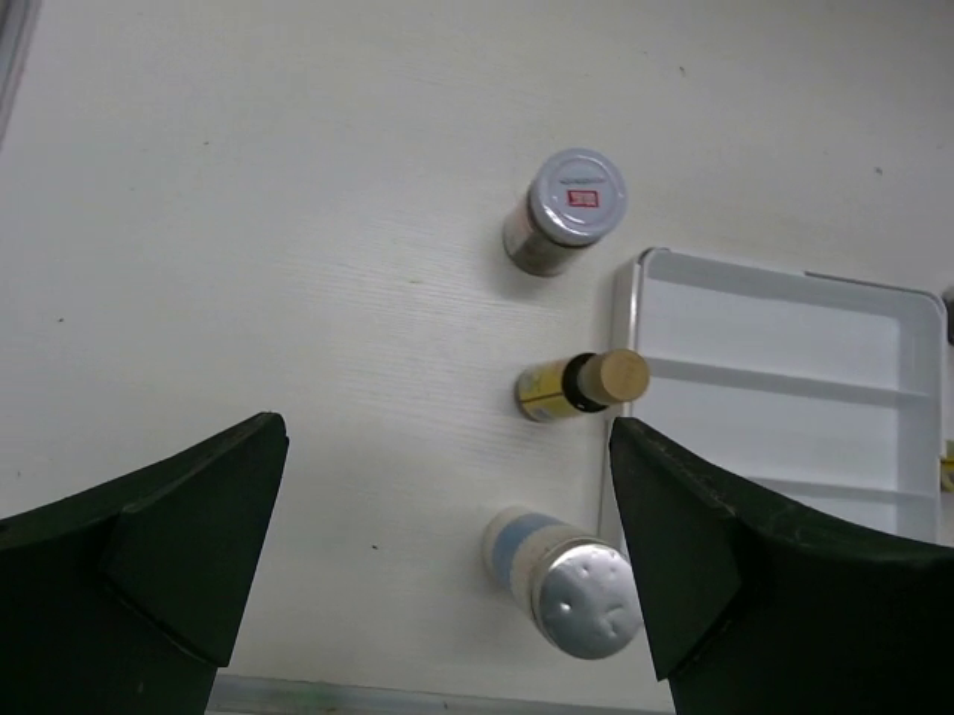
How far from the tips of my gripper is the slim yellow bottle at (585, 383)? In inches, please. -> 7.5 in
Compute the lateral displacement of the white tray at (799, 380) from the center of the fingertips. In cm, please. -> Right: 28.0 cm
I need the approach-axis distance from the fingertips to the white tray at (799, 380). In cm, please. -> 21.4 cm
